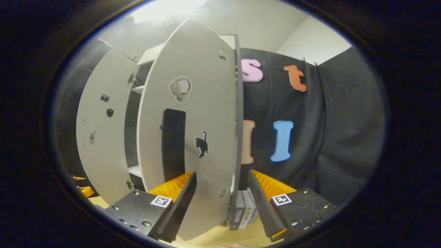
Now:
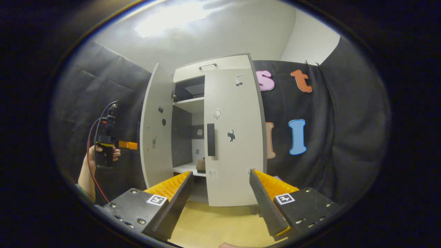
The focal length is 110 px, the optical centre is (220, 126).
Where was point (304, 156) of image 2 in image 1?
[287, 164]
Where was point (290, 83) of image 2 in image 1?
[282, 77]
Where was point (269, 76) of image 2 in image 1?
[258, 66]
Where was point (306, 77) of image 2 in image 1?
[301, 74]
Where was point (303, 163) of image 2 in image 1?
[284, 172]
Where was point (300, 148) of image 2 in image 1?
[283, 155]
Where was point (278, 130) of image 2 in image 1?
[260, 131]
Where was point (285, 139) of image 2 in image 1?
[267, 143]
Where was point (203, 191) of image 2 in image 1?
hidden
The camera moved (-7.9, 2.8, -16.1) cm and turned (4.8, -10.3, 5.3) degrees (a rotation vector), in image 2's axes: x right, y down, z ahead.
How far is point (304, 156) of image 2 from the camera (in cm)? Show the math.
Match in image 1: (287, 164)
Lens distortion: too large to triangulate
Estimated depth: about 69.1 cm
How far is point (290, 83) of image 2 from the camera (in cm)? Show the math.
Match in image 1: (282, 77)
Lens distortion: too large to triangulate
Estimated depth: about 76.6 cm
